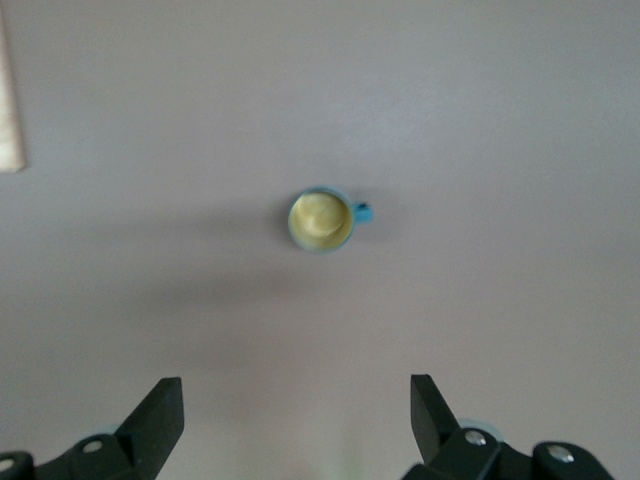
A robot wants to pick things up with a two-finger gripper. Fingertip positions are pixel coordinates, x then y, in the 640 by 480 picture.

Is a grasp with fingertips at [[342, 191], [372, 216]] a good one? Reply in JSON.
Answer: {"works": false, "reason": "slips"}

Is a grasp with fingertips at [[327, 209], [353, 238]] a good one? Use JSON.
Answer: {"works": true}

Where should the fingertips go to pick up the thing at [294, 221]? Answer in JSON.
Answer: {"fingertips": [[328, 220], [349, 244]]}

